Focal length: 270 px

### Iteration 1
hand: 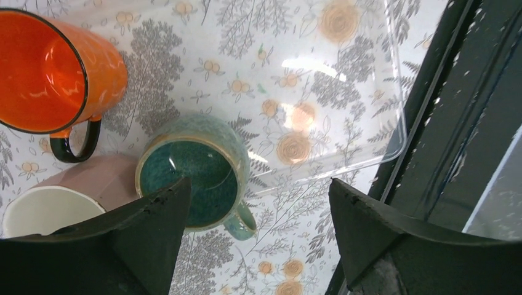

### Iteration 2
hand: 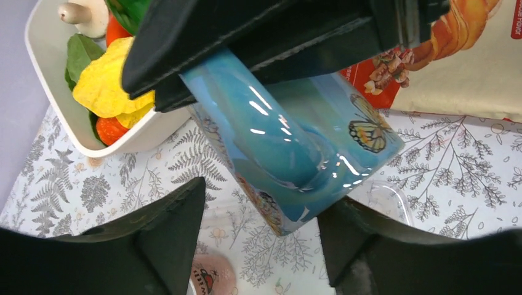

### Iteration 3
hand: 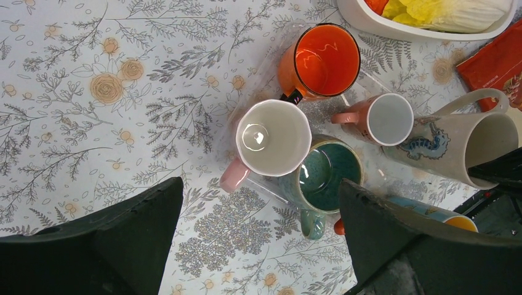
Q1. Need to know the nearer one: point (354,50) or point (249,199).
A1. Point (354,50).

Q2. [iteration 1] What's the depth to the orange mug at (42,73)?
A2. 10.2 inches.

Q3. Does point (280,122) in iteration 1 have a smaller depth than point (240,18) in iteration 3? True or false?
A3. True.

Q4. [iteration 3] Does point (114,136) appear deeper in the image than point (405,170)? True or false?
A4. False.

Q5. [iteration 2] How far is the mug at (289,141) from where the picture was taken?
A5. 2.9 inches.

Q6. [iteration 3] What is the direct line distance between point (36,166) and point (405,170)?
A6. 21.6 inches.

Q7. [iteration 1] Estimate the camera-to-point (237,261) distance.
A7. 14.2 inches.

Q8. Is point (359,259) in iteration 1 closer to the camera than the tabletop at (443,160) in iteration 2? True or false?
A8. True.

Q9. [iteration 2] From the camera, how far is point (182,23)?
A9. 2.7 inches.

